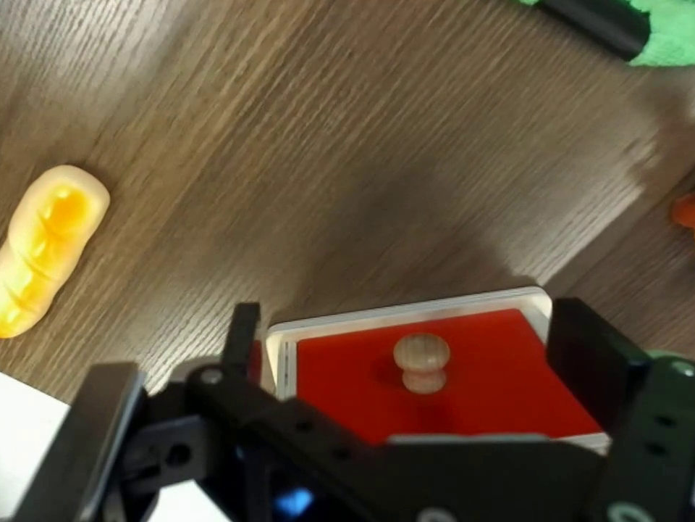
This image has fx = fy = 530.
- The round wooden knob seen at (423, 359) to the spot at (430, 72), how far?
Options: 18.8 cm | 29.0 cm | 12.2 cm
- 12.2 cm
- What is the distance between the camera and the round wooden knob seen at (423, 359)?
Options: 22.8 cm | 14.7 cm
- 22.8 cm
- How far away does the spot at (310, 354) sit from the point where this was shot?
Options: 26.1 cm | 36.7 cm | 51.5 cm
- 26.1 cm
- Work out how far the spot at (430, 72) is from the camera's viewpoint.
Options: 13.6 cm | 22.8 cm
- 22.8 cm
- Which of the spot at (681, 292) or the spot at (316, 189) is the shorter distance from the camera?
Options: the spot at (316, 189) | the spot at (681, 292)
- the spot at (316, 189)
